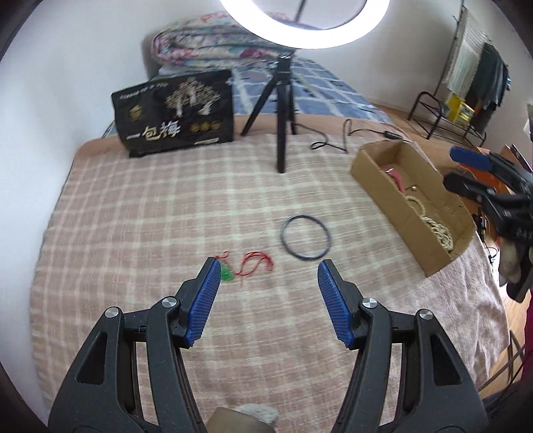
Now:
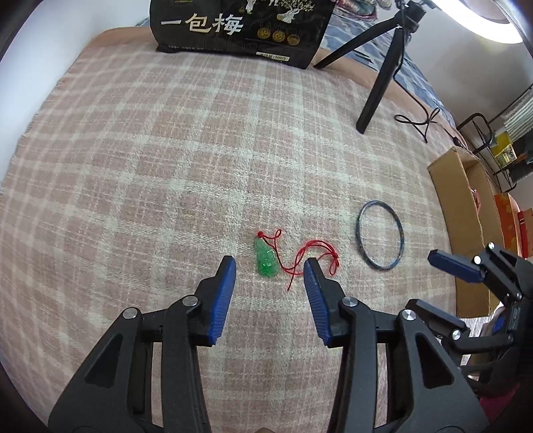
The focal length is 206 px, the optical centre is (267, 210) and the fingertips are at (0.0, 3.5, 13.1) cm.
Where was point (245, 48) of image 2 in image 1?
[187, 142]
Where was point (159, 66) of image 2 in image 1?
[136, 170]
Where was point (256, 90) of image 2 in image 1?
[200, 171]
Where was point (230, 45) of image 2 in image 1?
[177, 142]
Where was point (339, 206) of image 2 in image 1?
[266, 228]
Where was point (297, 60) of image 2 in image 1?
[224, 137]
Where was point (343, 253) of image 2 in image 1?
[275, 255]
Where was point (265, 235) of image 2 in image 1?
[220, 257]
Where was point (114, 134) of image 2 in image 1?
[121, 221]
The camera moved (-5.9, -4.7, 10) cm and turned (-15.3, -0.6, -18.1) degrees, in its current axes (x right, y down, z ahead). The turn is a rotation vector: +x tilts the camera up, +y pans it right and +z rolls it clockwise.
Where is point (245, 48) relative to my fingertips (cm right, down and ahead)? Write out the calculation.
In image 1: (187, 142)
Lens distortion: too large to triangulate
Estimated depth ≈ 21.0 cm
Right of the camera ≈ -3.0 cm
Down from the camera ≈ -21.6 cm
From the fingertips = (right, down, depth) − fingertips = (-3.0, -21.6, 21.0) − (0.0, 3.5, 13.1) = (-3.0, -25.1, 7.9) cm
If I closed now, would that point be between the fingertips? no
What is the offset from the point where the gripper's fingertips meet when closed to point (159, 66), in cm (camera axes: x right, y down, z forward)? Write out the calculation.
In image 1: (136, 170)
Lens distortion: too large to triangulate
Estimated depth ≈ 18.7 cm
Right of the camera ≈ -13.8 cm
Down from the camera ≈ -18.4 cm
From the fingertips = (right, down, depth) − fingertips = (-13.8, -18.4, 18.7) − (0.0, 3.5, 13.1) = (-13.8, -21.9, 5.6) cm
If I closed now, would that point be between the fingertips? no
